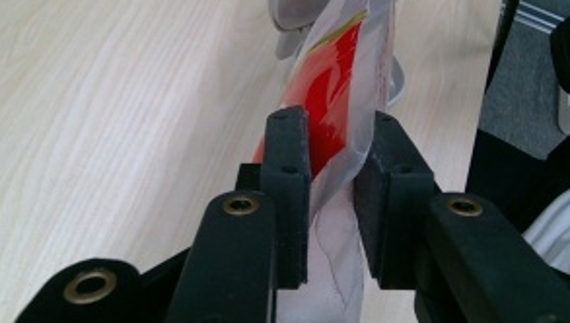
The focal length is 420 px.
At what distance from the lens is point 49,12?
1.328 feet

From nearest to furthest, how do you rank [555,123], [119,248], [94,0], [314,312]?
[314,312] → [119,248] → [94,0] → [555,123]

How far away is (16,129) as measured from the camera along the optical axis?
1.203 feet

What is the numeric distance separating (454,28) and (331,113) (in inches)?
16.07

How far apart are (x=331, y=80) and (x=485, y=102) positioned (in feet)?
3.843

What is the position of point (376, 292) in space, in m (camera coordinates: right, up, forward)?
(0.076, -0.109, 0.353)

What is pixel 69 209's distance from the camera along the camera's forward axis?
0.350 m

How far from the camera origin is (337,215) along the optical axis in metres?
0.116

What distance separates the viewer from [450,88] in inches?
16.67

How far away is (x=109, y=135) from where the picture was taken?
373 mm

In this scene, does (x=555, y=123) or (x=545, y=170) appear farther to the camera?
(x=555, y=123)

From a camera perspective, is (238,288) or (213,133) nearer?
(238,288)

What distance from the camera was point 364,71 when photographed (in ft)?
0.332

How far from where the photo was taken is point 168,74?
0.397m

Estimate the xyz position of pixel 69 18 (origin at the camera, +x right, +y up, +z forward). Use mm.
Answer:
(-206, 137, 405)

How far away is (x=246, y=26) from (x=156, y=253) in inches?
9.15

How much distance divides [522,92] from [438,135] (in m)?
0.935

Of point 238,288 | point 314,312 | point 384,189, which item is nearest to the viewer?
point 238,288

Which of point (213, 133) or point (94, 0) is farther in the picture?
point (94, 0)

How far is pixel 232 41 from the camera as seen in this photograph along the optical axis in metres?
0.415

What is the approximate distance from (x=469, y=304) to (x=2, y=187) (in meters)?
0.386

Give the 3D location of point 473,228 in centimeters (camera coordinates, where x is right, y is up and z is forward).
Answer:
(3.1, -1.1, 6.9)

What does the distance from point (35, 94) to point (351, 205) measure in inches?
14.24
